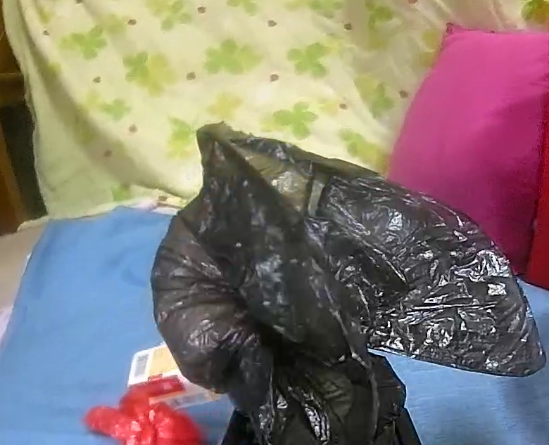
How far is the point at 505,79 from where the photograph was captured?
52.3cm

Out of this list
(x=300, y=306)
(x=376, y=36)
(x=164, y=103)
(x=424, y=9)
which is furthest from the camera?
(x=164, y=103)

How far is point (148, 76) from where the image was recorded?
39.48 inches

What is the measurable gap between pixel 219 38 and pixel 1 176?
62.4 cm

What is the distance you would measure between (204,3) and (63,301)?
78.0cm

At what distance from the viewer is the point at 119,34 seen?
979 mm

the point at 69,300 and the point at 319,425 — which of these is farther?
the point at 69,300

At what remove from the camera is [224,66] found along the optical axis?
3.355 feet

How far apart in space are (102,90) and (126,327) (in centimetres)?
66.0

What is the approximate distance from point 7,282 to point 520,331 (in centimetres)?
84.1

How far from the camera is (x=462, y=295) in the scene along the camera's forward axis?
94 millimetres

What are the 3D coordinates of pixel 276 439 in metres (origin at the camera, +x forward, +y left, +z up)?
(0.089, 0.000, -0.048)

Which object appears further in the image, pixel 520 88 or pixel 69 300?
pixel 69 300

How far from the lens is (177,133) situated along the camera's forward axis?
0.973 m

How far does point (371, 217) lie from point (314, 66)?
39.94 inches

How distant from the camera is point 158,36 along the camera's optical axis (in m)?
0.992

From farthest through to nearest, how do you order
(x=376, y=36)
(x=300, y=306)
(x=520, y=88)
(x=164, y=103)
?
(x=164, y=103) → (x=376, y=36) → (x=520, y=88) → (x=300, y=306)

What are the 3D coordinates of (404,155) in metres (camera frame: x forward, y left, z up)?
(0.703, -0.214, 0.118)

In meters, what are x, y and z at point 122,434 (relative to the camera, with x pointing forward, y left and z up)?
(0.315, 0.132, -0.171)

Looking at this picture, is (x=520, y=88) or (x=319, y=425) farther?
(x=520, y=88)

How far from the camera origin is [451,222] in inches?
3.95

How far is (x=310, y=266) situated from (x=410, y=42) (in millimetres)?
898

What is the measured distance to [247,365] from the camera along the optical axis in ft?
0.301
